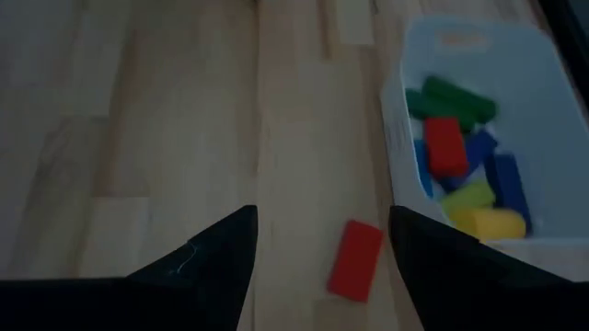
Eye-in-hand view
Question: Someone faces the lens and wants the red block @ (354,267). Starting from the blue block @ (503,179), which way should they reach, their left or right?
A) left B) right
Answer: B

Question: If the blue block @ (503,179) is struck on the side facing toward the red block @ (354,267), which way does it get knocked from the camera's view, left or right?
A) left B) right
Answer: B

